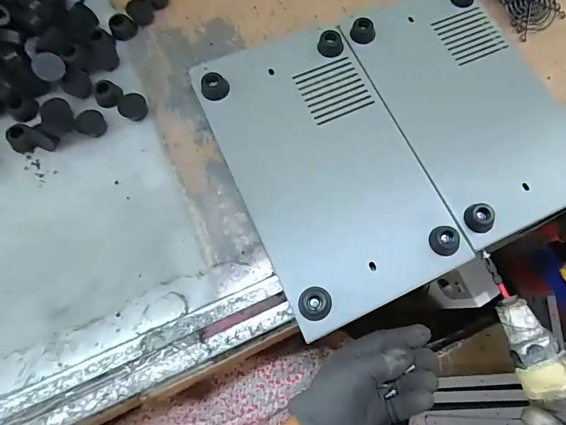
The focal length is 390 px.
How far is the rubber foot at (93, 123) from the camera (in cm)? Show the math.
Endpoints: (74, 125), (107, 125)
True span ≈ 3.0 cm
Span in the image = 107 - 74 = 33 px
Distance = focal length · true span / span in the image = 390 · 3.0 / 33 = 35.5 cm
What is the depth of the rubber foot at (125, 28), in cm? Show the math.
Endpoints: (109, 27), (138, 27)
True span ≈ 2.9 cm
Span in the image = 138 - 109 = 29 px
Distance = focal length · true span / span in the image = 390 · 2.9 / 29 = 39.0 cm
